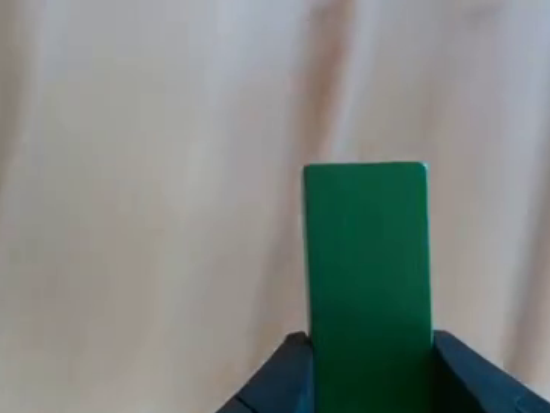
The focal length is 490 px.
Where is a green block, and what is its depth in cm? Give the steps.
Location: (364, 198)
Edges: (315, 350), (432, 345)
Size in pixels = √((432 − 315)² + (350 − 345)²) = 117 px
True size ≈ 2.4 cm
Depth = focal length × true size / size in pixels = 490 × 2.4 / 117 = 10.1 cm
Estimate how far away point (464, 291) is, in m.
0.186
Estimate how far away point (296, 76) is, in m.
0.165
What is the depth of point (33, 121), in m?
0.144
